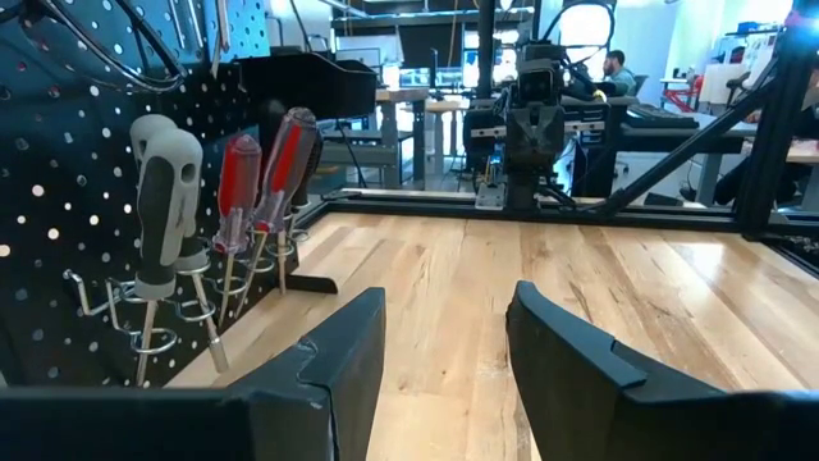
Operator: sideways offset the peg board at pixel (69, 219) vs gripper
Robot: left 0.208 meters
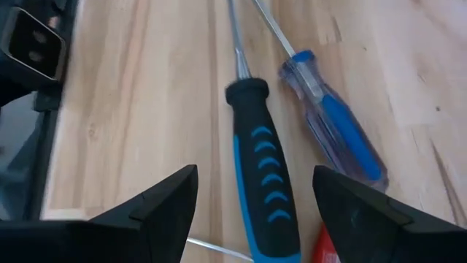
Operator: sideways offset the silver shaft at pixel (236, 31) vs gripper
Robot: left 0.009 meters
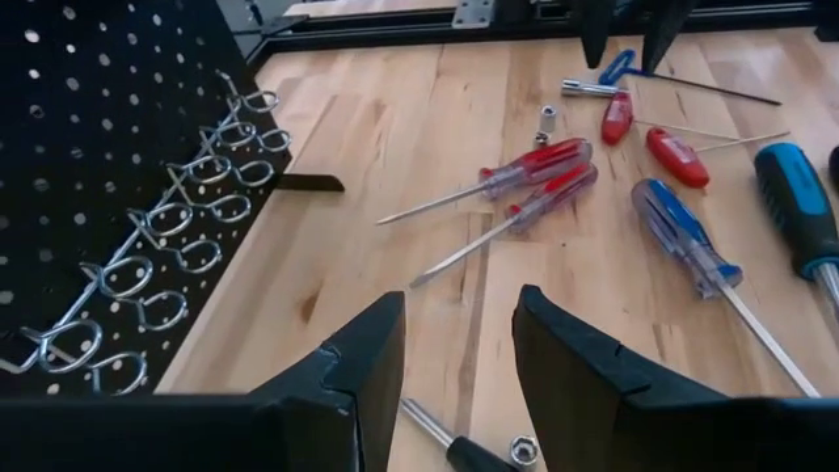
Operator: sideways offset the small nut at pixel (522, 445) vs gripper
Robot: right 0.045 meters
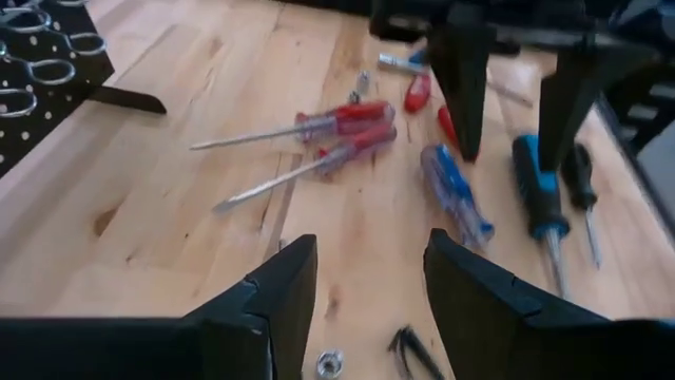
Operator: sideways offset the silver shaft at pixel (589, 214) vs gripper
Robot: right 0.227 meters
